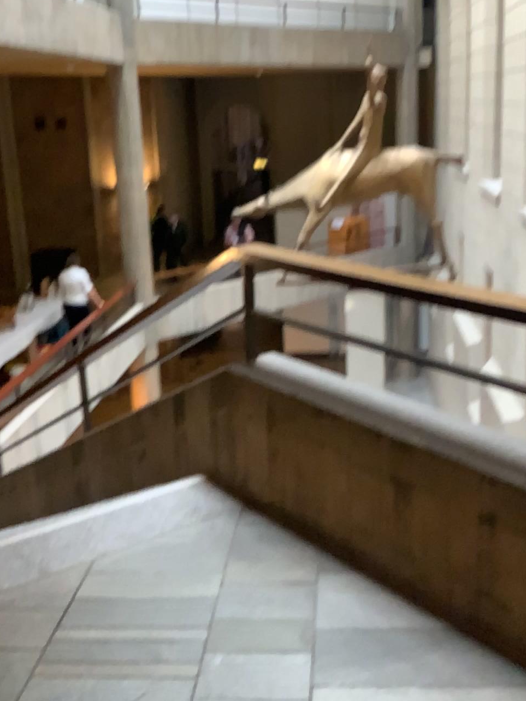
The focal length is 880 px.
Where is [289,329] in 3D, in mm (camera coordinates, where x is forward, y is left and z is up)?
(3248, -100, 79)

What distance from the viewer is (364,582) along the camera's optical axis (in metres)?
2.68

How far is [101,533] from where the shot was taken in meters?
3.05

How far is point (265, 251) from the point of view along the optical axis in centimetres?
326

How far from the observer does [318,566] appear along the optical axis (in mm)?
2800

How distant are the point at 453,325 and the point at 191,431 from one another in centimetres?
160

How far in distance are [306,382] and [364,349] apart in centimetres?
24

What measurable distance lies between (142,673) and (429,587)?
859 millimetres

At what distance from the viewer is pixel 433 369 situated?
2.65m

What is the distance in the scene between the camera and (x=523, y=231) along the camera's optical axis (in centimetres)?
231

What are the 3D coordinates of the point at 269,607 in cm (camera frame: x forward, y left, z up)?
(257, -2, -74)

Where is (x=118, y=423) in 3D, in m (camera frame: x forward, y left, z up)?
(4.45, 0.72, -0.36)

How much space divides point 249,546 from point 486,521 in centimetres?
85

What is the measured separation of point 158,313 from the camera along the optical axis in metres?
3.98

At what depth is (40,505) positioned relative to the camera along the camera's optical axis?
10.8 ft

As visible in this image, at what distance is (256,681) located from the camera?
89.3 inches
